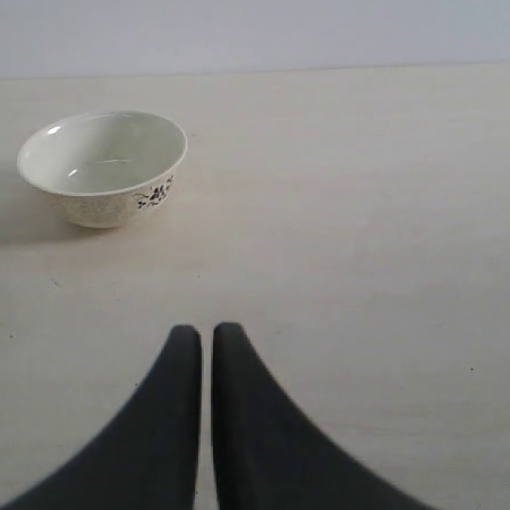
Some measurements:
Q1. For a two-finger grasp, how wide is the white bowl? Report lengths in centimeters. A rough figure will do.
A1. ~11 centimeters

